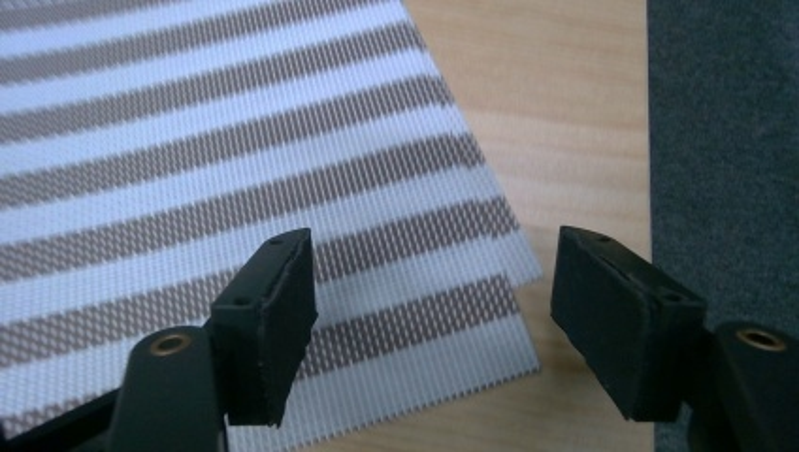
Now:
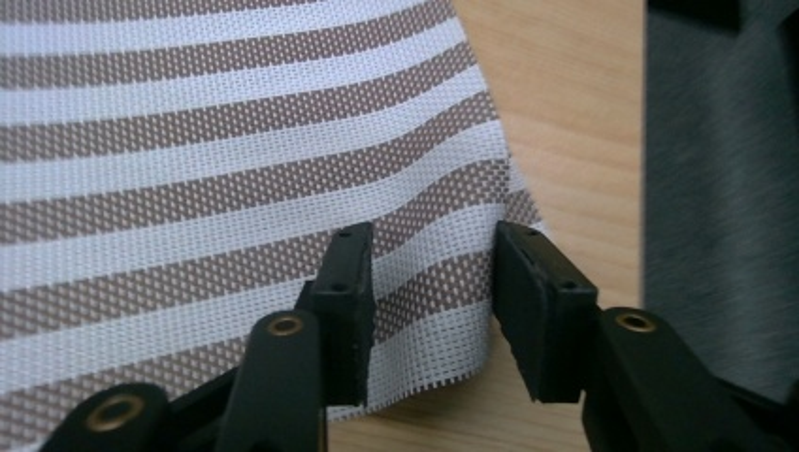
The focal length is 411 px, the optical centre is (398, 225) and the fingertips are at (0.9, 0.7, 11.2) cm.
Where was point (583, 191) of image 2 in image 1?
[579, 187]
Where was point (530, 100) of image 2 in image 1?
[514, 96]
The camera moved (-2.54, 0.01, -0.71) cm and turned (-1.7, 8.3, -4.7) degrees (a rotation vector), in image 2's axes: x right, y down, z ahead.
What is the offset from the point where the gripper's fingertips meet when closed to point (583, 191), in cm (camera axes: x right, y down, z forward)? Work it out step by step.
Same point in image 1: (579, 187)
Lens distortion: small
Corrected for the turn = (579, 187) rotated by (1.7, -8.3, 4.7) degrees = (515, 189)
Shift in x = 515 − 583 = -68 px
Pixels from centre = 515 − 398 = 117 px
Depth = (focal length × move right − pixels from centre × move ahead) / shift = (411 × (-2.54) − 117 × (-0.71)) / (-68) = (-1043.94 − (-83.07)) / (-68) = -960.87 / (-68) = 14.1 cm
Right of the camera = (x − centre x) × depth / focal length = (583 − 398) × 14.1 / 411 = 6.3 cm
Down from the camera = (y − centre y) × depth / focal length = (191 − 225) × 14.1 / 411 = -1.2 cm
Offset = (right, down, depth) − fingertips = (6.3, -1.2, 14.1) − (0.9, 0.7, 11.2) = (5.4, -1.9, 2.9) cm
Between the fingers? no
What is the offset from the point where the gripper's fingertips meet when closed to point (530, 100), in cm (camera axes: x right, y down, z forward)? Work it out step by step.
Same point in image 1: (514, 96)
Lens distortion: small
Corrected for the turn = (514, 96) rotated by (1.7, -8.3, 4.7) degrees = (463, 94)
Shift in x = 463 − 530 = -67 px
Pixels from centre = 463 − 398 = 65 px
Depth = (focal length × move right − pixels from centre × move ahead) / shift = (411 × (-2.54) − 65 × (-0.71)) / (-67) = (-1043.94 − (-46.15)) / (-67) = -997.79 / (-67) = 14.9 cm
Right of the camera = (x − centre x) × depth / focal length = (530 − 398) × 14.9 / 411 = 4.8 cm
Down from the camera = (y − centre y) × depth / focal length = (100 − 225) × 14.9 / 411 = -4.5 cm
Offset = (right, down, depth) − fingertips = (4.8, -4.5, 14.9) − (0.9, 0.7, 11.2) = (3.9, -5.2, 3.7) cm
Between the fingers? no
